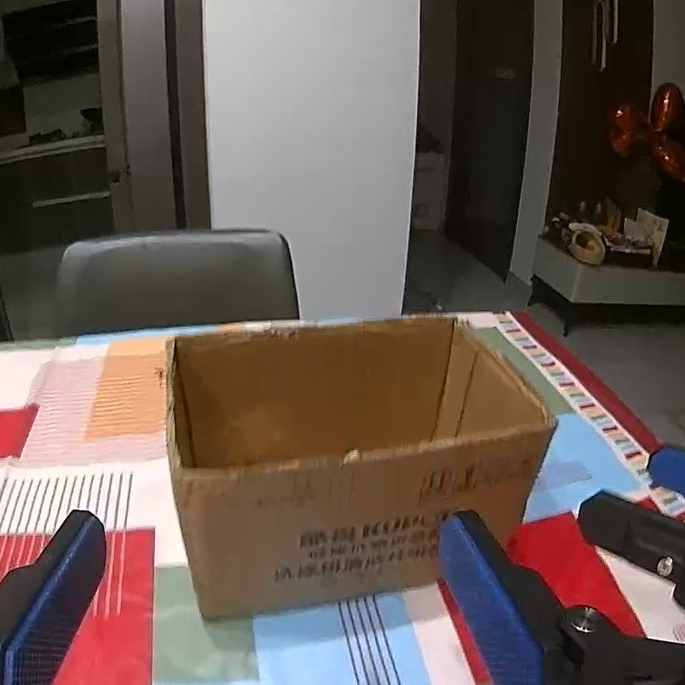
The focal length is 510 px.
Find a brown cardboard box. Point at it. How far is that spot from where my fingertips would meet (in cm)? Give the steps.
Where the fingertips would meet: pixel (271, 514), depth ≈ 13.1 cm
Brown cardboard box: pixel (271, 515), depth ≈ 27.0 cm
Ahead = object depth − fingertip depth = 27.0 − 13.1 = 13.9 cm
Right of the fingertips ≈ 0.0 cm
Down from the fingertips ≈ 3.8 cm
Straight-line distance = √(ahead² + right² + down²) = √(13.9² + 0.0² + 3.8²) = 14.4 cm
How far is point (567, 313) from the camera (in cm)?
223.4
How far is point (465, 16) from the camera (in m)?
2.551
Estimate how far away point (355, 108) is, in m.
1.242
